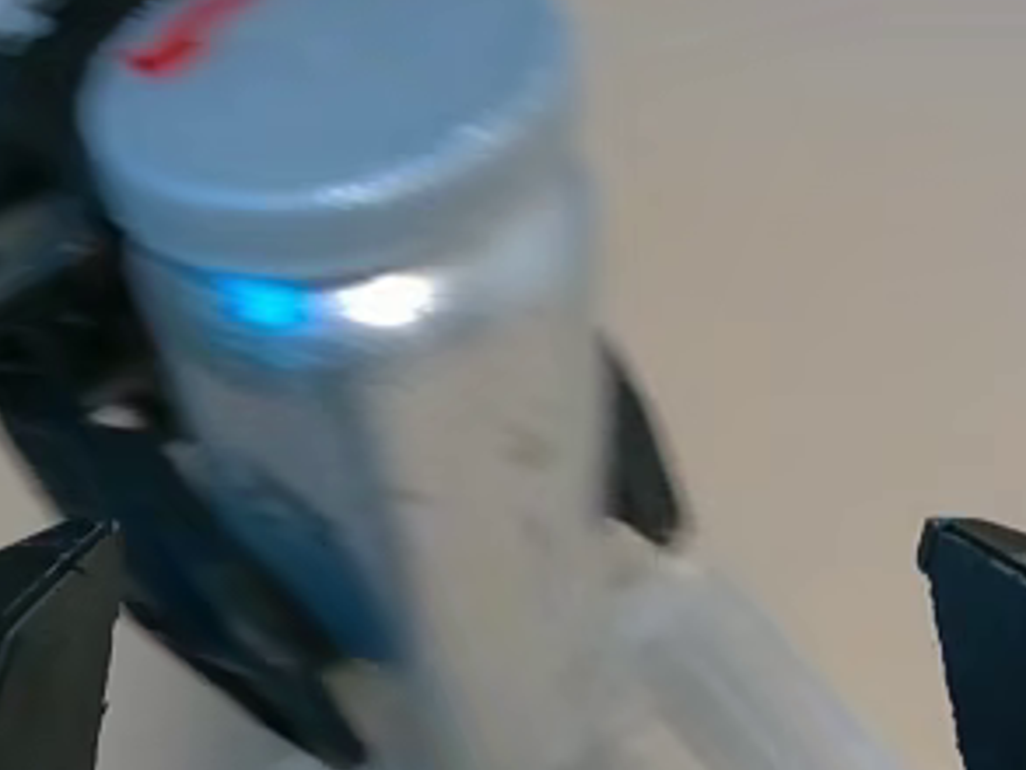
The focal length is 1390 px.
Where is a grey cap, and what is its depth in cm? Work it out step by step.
Location: (313, 113)
Edges: (94, 160), (568, 65)
Span in the image = √((568 − 94)² + (160 − 65)²) = 483 px
True span ≈ 4.7 cm
Distance = focal length × true span ÷ span in the image = 1390 × 4.7 ÷ 483 = 13.5 cm
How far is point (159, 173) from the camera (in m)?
0.13
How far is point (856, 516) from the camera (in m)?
0.32
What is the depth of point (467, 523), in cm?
16.0
